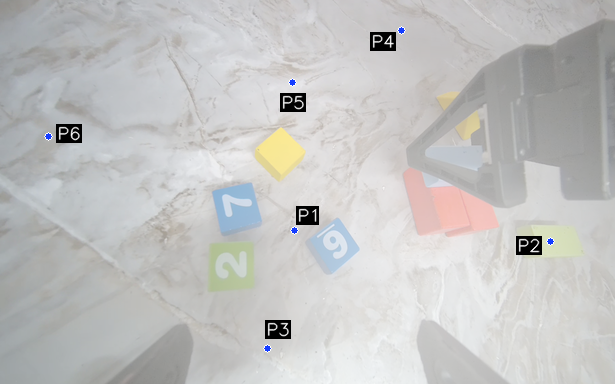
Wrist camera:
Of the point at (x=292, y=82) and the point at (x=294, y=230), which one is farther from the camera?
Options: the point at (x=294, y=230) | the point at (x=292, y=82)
the point at (x=292, y=82)
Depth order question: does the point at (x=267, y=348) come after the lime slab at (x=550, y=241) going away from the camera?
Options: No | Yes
No
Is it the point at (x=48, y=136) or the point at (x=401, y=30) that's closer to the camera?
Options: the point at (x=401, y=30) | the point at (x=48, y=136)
the point at (x=48, y=136)
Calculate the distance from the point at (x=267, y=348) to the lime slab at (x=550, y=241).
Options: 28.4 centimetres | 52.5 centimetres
28.4 centimetres
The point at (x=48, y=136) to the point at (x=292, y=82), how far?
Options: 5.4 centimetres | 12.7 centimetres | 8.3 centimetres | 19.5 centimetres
19.5 centimetres
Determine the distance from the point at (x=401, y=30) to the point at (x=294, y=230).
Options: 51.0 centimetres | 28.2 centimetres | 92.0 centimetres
28.2 centimetres
